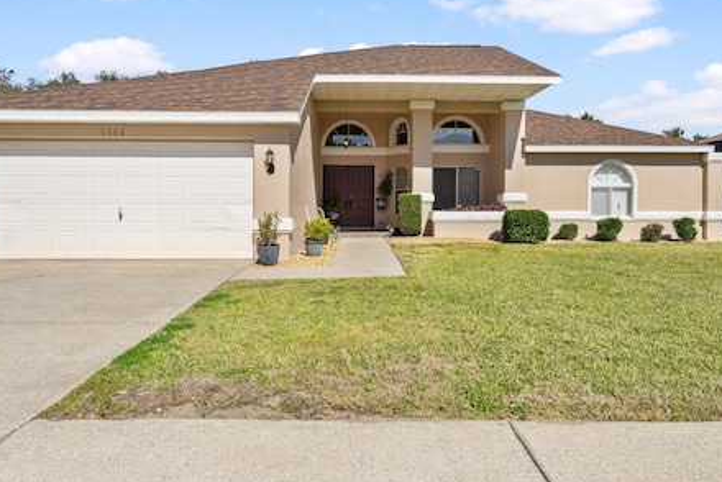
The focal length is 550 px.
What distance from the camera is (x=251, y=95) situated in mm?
12667

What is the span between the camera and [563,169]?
57.8ft

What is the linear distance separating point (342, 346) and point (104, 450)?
2.38 m

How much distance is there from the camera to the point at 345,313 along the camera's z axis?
6.75 m

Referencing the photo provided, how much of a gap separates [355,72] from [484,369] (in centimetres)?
1210

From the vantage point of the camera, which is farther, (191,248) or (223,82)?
(223,82)

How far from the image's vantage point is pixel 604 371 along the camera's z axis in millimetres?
4630

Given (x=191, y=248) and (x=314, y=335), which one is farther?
(x=191, y=248)

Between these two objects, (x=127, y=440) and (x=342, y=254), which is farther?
(x=342, y=254)

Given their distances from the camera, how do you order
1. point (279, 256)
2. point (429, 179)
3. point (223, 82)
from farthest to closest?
point (429, 179) → point (223, 82) → point (279, 256)

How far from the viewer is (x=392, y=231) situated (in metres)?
17.4

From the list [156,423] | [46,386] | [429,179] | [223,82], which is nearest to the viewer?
[156,423]

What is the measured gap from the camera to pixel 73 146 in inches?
470

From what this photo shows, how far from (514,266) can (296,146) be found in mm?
5670

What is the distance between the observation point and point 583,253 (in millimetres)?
13593

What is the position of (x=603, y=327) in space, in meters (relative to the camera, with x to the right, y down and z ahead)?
(2.69, 0.95, 6.11)

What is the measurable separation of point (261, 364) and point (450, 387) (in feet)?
5.36

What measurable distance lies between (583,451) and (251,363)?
9.06 ft

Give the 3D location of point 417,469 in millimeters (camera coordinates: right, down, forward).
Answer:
(318, 1270, 3127)

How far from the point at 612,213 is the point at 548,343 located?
1412 cm

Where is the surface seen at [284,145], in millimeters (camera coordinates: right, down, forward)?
(-1617, -2058, 11816)

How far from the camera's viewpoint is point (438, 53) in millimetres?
17857

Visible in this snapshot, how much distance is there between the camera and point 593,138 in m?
17.9
